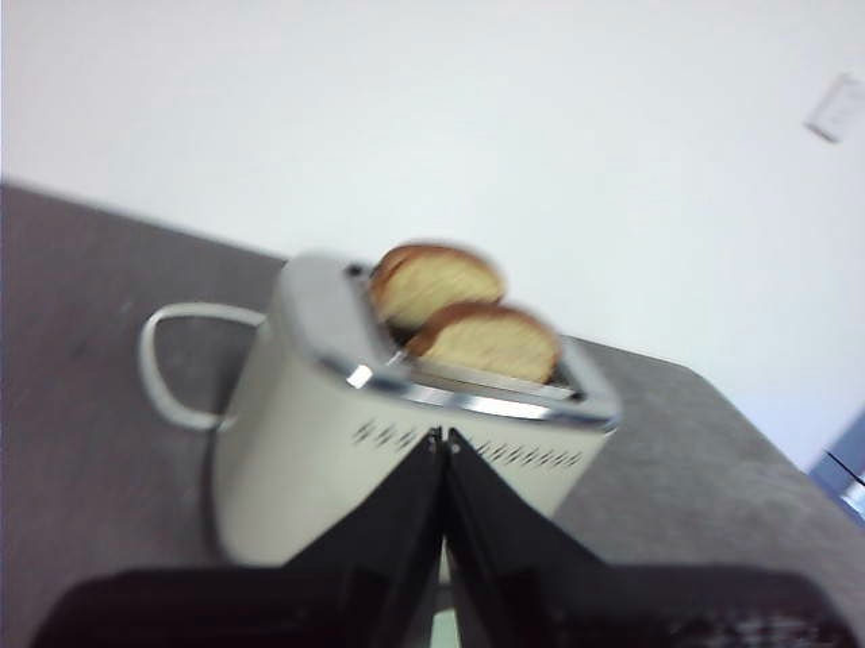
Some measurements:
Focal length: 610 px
Prompt: What is the projected distance from the fingertips to the toaster along the approach direction? Answer in a sentence.
Response: The approach-axis offset between the TCP and the toaster is 18.9 centimeters.

Prompt: With 10 centimeters more along my pointing direction, would I still be short of the bread at (x=419, y=277)?
Response: yes

Prompt: The toaster sideways from the fingers: how far? Answer in a sentence.
Response: The side offset from the fingertips to the toaster works out to 6.2 centimeters to the left.

Prompt: Gripper pointing at the bread at (x=419, y=277) with under 3 centimeters of offset from its axis?
Response: no

